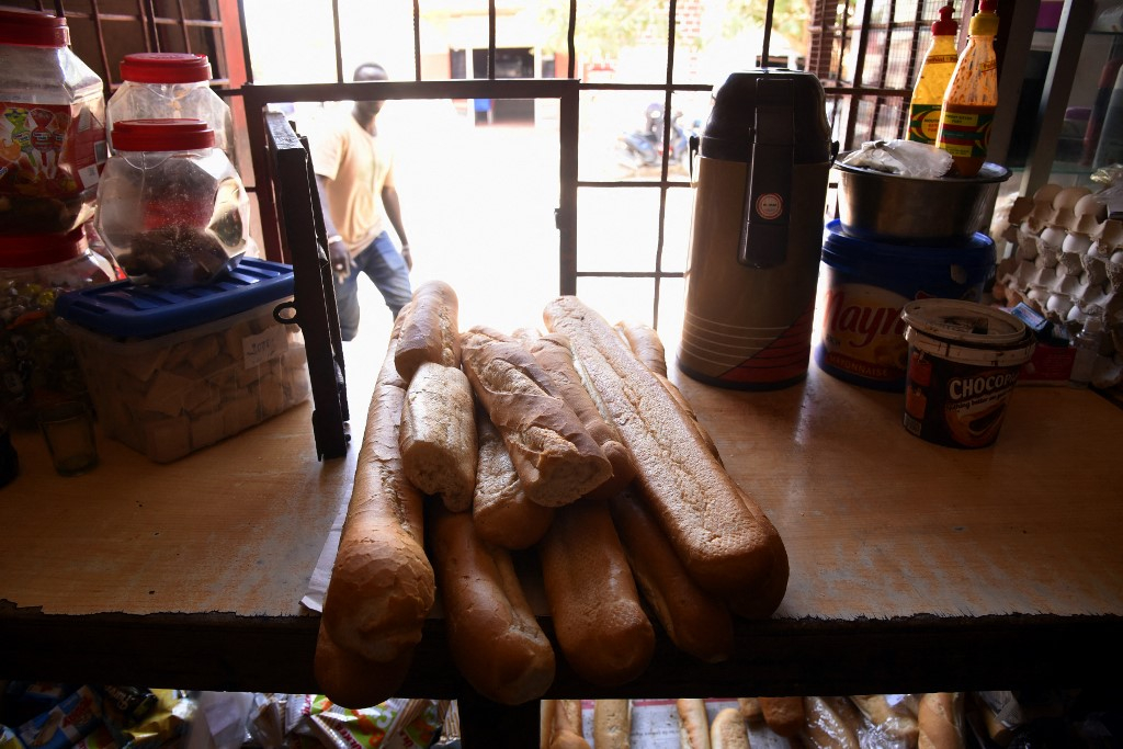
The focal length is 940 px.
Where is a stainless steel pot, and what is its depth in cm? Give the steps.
Location: (916, 203)
Edges: (839, 205), (991, 203)
Apparent size = sqrt((991 - 839)**2 + (205 - 203)**2) = 152 px
True size ~ 17.8 cm
Depth = focal length * true size / apparent size = 940 * 17.8 / 152 = 110.1 cm
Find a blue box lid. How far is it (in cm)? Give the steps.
Location: (174, 302)
Edges: (55, 314), (293, 282)
Apparent size = sqrt((293 - 55)**2 + (314 - 282)**2) = 240 px
True size ~ 24.9 cm
Depth = focal length * true size / apparent size = 940 * 24.9 / 240 = 97.5 cm
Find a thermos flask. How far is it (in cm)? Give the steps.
Location: (757, 230)
Edges: (739, 387), (775, 68)
Apparent size = sqrt((775 - 739)**2 + (387 - 68)**2) = 321 px
True size ~ 37.0 cm
Depth = focal length * true size / apparent size = 940 * 37.0 / 321 = 108.3 cm
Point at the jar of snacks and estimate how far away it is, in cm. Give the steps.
Location: (171, 203)
Edges: (142, 121), (200, 282)
Apparent size = sqrt((200 - 142)**2 + (282 - 121)**2) = 171 px
True size ~ 18.5 cm
Depth = focal length * true size / apparent size = 940 * 18.5 / 171 = 101.7 cm
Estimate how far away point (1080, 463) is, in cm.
101.8
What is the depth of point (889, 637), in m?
0.802
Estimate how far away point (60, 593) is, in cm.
81.5
